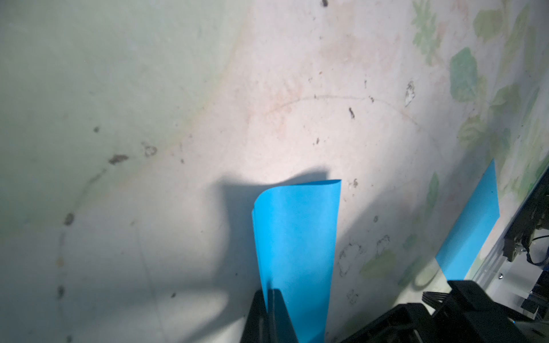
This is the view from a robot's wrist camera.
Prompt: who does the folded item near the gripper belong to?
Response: can't tell from the photo

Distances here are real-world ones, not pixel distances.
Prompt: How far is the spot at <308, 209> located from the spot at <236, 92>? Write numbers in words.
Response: six centimetres

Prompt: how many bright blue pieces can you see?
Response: two of them

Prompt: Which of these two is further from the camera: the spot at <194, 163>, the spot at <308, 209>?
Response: the spot at <308, 209>

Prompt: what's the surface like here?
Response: it's a pale, worn-looking surface with dark specks and a faded green leafy pattern.

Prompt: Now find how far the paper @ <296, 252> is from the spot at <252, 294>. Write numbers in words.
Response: three centimetres

